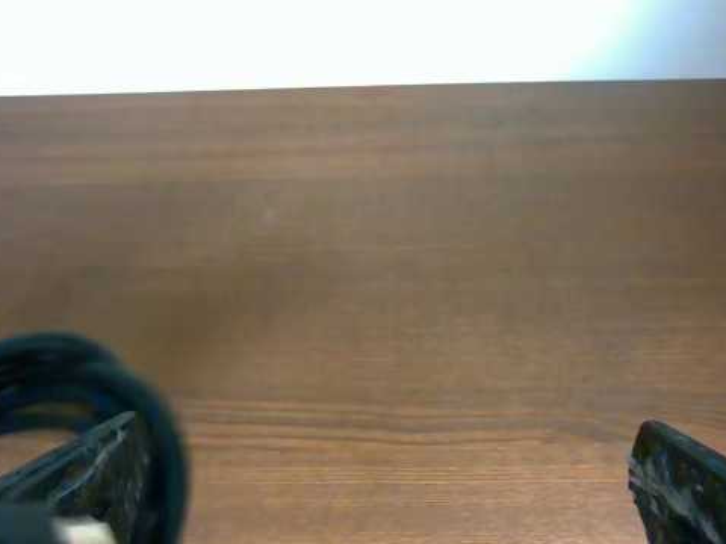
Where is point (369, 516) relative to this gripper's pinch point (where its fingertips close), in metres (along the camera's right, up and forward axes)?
(-0.001, -0.137, 0.249)

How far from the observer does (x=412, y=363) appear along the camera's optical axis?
40.1 centimetres

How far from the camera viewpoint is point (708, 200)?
1.521 ft

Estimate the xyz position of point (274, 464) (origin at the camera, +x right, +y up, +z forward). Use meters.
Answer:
(-0.065, -0.142, 0.368)

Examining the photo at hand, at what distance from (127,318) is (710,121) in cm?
63.8

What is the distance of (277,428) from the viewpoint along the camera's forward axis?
382mm

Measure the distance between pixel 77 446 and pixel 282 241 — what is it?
40.2 centimetres

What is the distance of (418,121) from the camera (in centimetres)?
55.3

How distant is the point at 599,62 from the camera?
1.817 feet

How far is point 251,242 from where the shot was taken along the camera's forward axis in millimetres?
480

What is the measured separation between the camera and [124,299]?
456 millimetres

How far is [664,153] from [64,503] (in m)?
0.585

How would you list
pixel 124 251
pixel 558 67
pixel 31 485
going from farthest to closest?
1. pixel 558 67
2. pixel 124 251
3. pixel 31 485

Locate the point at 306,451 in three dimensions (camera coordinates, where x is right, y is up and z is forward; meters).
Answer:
(-0.042, -0.134, 0.371)

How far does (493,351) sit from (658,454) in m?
0.323

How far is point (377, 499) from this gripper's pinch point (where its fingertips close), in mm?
284

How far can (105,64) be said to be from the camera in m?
0.584

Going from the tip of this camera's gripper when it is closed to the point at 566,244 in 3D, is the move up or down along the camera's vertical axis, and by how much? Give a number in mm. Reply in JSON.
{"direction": "up", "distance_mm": 61}

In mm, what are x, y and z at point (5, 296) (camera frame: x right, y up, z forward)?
(-326, -23, 469)

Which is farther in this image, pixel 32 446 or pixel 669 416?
pixel 32 446

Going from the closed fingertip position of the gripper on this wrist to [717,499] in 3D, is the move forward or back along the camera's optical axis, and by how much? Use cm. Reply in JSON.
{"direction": "back", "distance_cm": 2.6}

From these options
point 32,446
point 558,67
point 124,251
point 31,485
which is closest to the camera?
point 31,485

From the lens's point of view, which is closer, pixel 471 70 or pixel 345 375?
pixel 345 375

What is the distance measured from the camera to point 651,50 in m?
0.538

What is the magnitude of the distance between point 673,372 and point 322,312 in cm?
29.4

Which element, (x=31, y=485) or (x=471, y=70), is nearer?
(x=31, y=485)
